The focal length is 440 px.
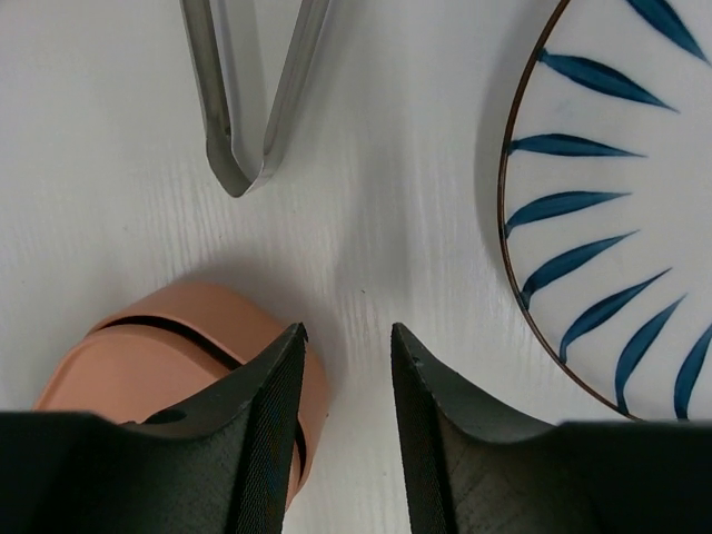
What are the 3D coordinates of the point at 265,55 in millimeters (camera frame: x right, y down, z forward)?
(-34, -81, 163)

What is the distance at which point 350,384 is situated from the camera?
201mm

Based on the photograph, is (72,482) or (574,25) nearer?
(72,482)

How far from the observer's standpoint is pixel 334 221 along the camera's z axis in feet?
0.588

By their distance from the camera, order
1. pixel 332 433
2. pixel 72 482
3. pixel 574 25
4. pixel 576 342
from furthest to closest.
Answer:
pixel 332 433
pixel 576 342
pixel 574 25
pixel 72 482

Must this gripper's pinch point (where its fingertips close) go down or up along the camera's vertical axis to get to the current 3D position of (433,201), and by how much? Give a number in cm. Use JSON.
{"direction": "up", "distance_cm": 4.7}

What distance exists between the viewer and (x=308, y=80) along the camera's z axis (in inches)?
6.44

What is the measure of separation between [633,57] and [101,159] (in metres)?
0.207

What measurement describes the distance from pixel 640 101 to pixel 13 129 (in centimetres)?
24.9

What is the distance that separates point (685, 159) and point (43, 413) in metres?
0.185

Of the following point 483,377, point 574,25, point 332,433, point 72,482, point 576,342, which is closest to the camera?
point 72,482

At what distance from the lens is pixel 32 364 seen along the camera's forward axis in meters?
0.228

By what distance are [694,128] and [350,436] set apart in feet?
0.606

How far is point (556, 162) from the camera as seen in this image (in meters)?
0.152

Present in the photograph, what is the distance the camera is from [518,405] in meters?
0.191

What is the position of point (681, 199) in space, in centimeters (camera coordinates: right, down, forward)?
(11.4, -2.5, 15.1)

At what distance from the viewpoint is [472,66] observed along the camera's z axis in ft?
0.504

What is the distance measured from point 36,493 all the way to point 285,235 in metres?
0.157

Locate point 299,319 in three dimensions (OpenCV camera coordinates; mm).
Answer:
(-25, 22, 195)

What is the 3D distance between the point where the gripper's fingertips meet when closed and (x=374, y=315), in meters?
0.042

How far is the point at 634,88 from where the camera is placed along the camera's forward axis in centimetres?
14.3

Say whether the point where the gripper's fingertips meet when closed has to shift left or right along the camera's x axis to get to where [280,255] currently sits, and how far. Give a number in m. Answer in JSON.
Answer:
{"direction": "left", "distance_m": 0.028}

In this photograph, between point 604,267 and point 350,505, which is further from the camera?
point 350,505

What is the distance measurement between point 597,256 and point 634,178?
0.030 metres

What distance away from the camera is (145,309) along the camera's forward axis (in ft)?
0.523

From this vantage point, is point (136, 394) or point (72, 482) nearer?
point (72, 482)

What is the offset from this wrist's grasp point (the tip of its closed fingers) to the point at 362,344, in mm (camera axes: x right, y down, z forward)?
(6, 13, 45)
